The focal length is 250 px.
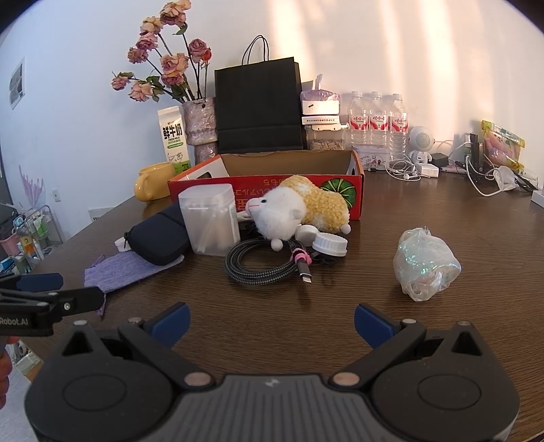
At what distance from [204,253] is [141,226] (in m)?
0.093

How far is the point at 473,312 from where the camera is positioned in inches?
7.41

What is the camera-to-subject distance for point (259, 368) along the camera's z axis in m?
0.178

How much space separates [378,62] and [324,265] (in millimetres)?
719

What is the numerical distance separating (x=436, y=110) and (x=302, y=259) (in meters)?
0.762

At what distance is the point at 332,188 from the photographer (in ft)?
1.180

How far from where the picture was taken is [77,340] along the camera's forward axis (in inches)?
2.50

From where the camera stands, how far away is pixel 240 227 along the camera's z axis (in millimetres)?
341

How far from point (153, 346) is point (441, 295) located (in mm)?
261

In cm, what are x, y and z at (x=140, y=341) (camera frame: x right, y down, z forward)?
(-4.3, 3.1, 6.9)

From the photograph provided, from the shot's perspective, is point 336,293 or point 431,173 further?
point 431,173

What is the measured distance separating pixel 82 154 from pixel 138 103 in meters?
0.513

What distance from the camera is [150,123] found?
0.860 metres

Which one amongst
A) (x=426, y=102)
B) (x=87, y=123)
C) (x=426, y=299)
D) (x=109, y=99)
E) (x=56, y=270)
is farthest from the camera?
(x=87, y=123)

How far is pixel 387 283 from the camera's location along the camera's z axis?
24.8 cm

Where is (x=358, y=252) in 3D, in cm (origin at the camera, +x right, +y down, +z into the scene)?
(10.7, 0.9, 30.4)

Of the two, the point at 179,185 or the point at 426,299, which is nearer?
the point at 426,299

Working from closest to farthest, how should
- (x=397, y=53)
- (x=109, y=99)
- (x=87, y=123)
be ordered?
(x=397, y=53), (x=109, y=99), (x=87, y=123)

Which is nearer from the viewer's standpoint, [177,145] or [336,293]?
[336,293]

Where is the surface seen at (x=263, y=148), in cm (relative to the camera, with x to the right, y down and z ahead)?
(-2.9, -28.8, 71.1)

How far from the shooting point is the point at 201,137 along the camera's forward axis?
729mm

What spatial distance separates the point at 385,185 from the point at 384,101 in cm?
33.3

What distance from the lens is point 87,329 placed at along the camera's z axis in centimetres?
6.8
